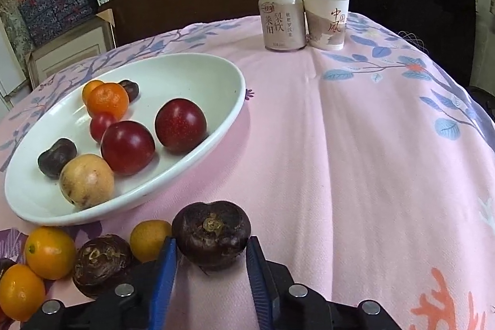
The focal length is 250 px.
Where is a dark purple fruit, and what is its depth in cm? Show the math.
Position in the image: (211, 234)
Endpoints: (182, 208), (239, 253)
Size in the image = √((239 − 182)² + (253 − 208)²) = 73 px
Physical size ≈ 3.6 cm
Depth = focal length × physical size ÷ size in the image = 250 × 3.6 ÷ 73 = 12.3 cm
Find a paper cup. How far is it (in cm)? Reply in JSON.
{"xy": [326, 8], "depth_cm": 23.8}
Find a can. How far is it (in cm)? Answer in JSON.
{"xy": [281, 8], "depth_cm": 26.0}
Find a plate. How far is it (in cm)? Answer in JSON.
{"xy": [209, 81], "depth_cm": 24.2}
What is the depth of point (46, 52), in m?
1.011
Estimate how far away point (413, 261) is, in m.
0.096
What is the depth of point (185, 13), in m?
0.903
